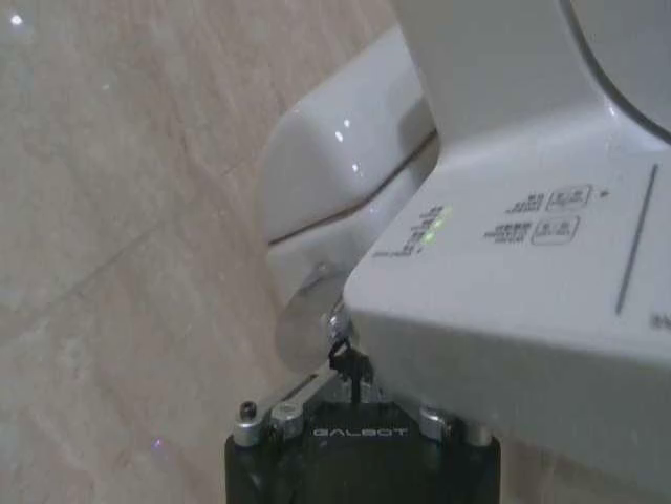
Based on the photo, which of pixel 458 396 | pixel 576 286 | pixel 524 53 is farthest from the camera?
pixel 524 53

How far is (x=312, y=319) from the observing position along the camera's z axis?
0.19 metres

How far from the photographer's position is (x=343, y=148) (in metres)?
0.20

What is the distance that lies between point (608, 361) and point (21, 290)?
0.32m

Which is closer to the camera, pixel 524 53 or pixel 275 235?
pixel 524 53

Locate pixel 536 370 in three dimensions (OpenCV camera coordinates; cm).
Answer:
(4.8, 2.0, 8.1)

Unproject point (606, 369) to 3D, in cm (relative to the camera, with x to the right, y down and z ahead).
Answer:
(5.6, 1.7, 6.9)

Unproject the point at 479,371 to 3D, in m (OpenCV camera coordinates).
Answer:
(0.040, 0.023, 0.094)

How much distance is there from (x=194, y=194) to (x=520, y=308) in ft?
0.93

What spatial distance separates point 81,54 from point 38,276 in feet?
0.45

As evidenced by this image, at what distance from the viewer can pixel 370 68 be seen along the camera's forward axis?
219mm

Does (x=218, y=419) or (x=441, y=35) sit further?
(x=218, y=419)

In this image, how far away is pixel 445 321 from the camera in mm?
96

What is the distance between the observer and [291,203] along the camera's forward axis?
0.24 metres

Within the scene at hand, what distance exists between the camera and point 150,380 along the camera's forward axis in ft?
0.86

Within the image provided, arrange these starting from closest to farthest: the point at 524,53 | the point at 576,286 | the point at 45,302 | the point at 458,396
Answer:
the point at 576,286 < the point at 458,396 < the point at 524,53 < the point at 45,302

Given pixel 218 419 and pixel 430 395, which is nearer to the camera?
pixel 430 395

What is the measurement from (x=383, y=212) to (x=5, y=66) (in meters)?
0.28

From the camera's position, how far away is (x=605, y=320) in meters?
0.07

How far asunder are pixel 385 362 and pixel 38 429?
246 millimetres

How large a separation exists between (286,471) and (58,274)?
0.761ft

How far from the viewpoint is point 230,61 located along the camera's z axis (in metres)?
0.34

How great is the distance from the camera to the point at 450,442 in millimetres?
116
